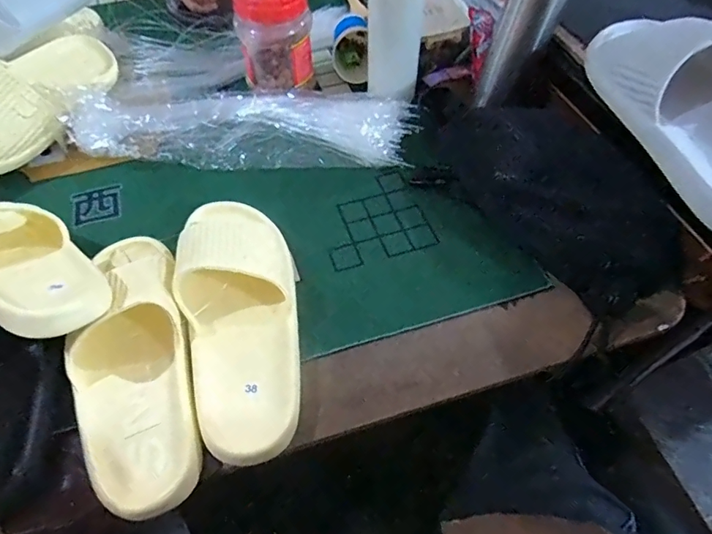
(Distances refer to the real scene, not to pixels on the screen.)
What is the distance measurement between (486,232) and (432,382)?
18.2 cm

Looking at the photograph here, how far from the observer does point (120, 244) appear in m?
0.46

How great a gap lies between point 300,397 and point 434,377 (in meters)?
0.12

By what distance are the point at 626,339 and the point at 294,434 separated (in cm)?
33.2

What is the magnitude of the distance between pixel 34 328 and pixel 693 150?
54.1 cm

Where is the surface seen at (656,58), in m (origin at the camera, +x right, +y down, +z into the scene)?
(0.271, -0.189, 0.434)

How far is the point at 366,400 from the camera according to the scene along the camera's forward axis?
1.330 ft

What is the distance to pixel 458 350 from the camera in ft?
1.44

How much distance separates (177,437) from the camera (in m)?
0.36

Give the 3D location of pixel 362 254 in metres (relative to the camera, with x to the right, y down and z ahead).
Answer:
(0.006, -0.013, 0.491)

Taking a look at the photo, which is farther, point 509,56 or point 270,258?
point 509,56

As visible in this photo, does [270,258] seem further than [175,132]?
No

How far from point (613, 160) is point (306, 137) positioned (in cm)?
34.7

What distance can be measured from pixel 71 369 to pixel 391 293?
0.29 metres

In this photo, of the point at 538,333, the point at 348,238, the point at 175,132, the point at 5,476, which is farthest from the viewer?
the point at 175,132

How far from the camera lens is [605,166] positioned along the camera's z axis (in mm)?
528

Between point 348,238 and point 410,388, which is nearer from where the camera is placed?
point 410,388

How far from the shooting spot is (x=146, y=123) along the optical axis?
56.8 centimetres

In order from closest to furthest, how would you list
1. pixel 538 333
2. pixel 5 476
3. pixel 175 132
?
pixel 5 476 < pixel 538 333 < pixel 175 132

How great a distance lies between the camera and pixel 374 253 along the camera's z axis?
492mm

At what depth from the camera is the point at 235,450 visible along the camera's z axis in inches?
13.99

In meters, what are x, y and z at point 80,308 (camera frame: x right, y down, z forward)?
(-0.221, 0.033, 0.363)

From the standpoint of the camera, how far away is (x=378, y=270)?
1.577 feet
